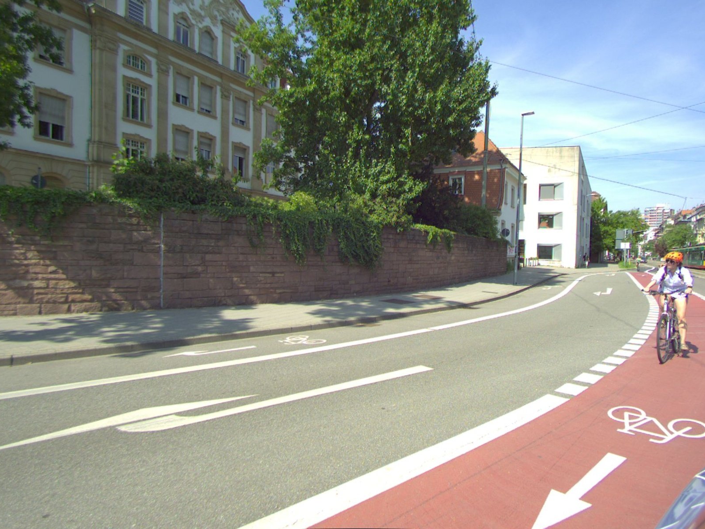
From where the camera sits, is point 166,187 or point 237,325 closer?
point 237,325

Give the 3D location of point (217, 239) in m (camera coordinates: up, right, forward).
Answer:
(0.62, -3.40, 11.11)

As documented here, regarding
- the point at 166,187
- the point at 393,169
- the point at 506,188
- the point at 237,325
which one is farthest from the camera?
the point at 506,188

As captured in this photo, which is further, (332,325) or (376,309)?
(376,309)

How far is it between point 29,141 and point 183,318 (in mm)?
22961

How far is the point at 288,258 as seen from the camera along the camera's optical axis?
40.1ft

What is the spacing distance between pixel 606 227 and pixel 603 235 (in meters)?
3.67

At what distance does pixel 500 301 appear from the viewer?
1566 cm

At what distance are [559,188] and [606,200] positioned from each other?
3497cm

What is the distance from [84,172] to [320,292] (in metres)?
22.3

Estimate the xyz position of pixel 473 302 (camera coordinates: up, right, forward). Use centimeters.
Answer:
(-122, 411, 1470)

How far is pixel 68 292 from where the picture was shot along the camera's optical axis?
9.42 metres

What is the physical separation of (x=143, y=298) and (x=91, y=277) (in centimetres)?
114

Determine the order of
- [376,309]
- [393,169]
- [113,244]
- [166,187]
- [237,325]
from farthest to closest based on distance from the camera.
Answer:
[393,169]
[376,309]
[166,187]
[113,244]
[237,325]

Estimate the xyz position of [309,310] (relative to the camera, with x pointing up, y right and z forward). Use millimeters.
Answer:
(-1112, -1081, 11158)

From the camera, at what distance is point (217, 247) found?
11.1 m

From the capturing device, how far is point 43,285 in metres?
9.21

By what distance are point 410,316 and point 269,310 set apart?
3642 millimetres

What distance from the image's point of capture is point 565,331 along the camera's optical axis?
9.15 m

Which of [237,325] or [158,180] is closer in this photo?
[237,325]

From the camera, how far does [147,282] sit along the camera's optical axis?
33.5 ft

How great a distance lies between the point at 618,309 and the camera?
13148 millimetres

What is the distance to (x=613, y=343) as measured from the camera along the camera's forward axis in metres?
7.85
